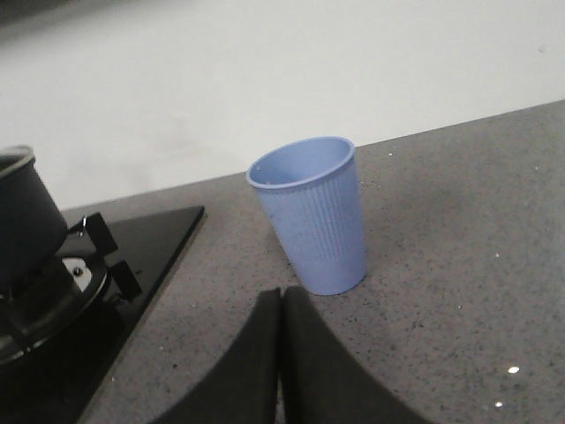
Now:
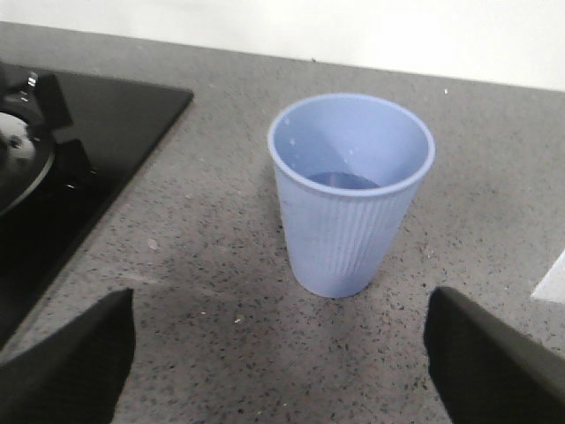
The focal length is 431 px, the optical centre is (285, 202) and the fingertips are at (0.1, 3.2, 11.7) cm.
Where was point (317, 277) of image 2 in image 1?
[317, 274]
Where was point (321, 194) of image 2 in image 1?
[286, 191]
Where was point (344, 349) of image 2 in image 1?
[354, 321]
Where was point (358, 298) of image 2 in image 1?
[358, 287]
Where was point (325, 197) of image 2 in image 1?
[290, 192]
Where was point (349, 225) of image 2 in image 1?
[316, 209]
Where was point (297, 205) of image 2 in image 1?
[277, 211]
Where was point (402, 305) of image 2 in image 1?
[392, 282]
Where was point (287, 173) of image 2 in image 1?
[261, 187]
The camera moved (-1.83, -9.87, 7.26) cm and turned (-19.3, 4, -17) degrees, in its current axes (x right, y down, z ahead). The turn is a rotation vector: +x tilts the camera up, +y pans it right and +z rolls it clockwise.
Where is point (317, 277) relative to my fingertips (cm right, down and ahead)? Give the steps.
Same point in image 1: (317, 274)
Lens distortion: small
Corrected for the turn = (317, 274) rotated by (19.3, -4, 17) degrees = (286, 131)
Parallax in y = 131 - 277 = -146 px
Pixels from centre = 131 - 202 = -71 px
Depth = (focal length · move down - pixels from centre · move ahead) / parallax = (431 · (-9.87) - (-71) · 7.26) / (-146) = (-4253.97 - (-515.46)) / (-146) = -3738.51 / (-146) = 25.6 cm
Right of the camera = (x - centre x) · depth / focal length = (317 - 285) · 25.6 / 431 = 1.9 cm
Down from the camera = (y - centre y) · depth / focal length = (277 - 202) · 25.6 / 431 = 4.5 cm
From the fingertips = (right, down, depth) - fingertips = (1.9, 4.5, 25.6) - (0.1, 3.2, 11.7) = (1.8, 1.3, 13.9) cm
Between the fingers? no
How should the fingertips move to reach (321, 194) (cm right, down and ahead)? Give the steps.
Same point in image 1: (286, 191)
Lens distortion: small
Corrected for the turn = (286, 191) rotated by (19.3, -4, 17) degrees = (281, 37)
Parallax in y = 37 - 194 = -157 px
Pixels from centre = 37 - 202 = -165 px
Depth = (focal length · move down - pixels from centre · move ahead) / parallax = (431 · (-9.87) - (-165) · 7.26) / (-157) = (-4253.97 - (-1197.9)) / (-157) = -3056.07 / (-157) = 19.5 cm
Right of the camera = (x - centre x) · depth / focal length = (321 - 285) · 19.5 / 431 = 1.6 cm
Down from the camera = (y - centre y) · depth / focal length = (194 - 202) · 19.5 / 431 = -0.4 cm
From the fingertips = (right, down, depth) - fingertips = (1.6, -0.4, 19.5) - (0.1, 3.2, 11.7) = (1.5, -3.6, 7.8) cm
Between the fingers? no
